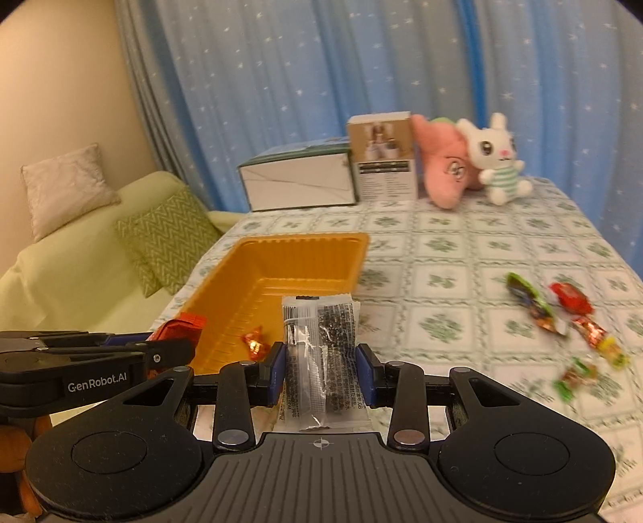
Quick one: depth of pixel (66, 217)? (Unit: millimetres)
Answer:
The range from the camera to pixel (66, 217) is 926 mm.
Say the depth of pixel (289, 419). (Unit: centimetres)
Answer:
In this image, the depth of pixel (289, 419) is roughly 12.3 cm.
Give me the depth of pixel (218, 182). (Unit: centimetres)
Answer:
The distance from the camera to pixel (218, 182) is 136.0 cm.
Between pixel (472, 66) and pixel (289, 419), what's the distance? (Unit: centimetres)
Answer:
The vector from pixel (472, 66) to pixel (289, 419) has a length of 82.3 cm.
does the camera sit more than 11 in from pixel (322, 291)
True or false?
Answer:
true
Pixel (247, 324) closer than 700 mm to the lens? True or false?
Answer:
true
